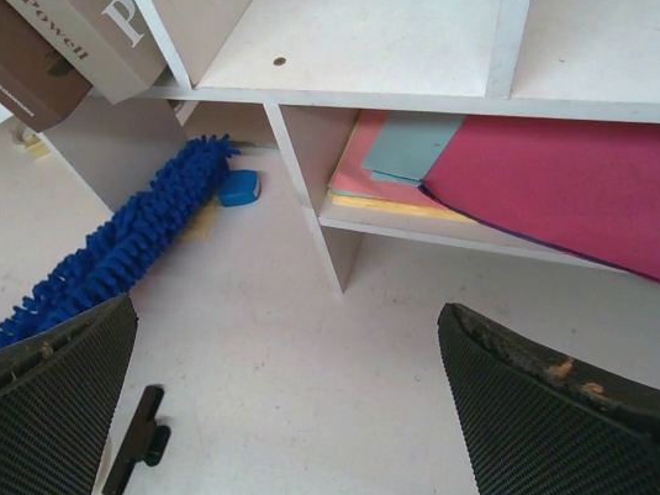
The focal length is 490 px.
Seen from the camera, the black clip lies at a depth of 43.6cm.
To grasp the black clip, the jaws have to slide left.
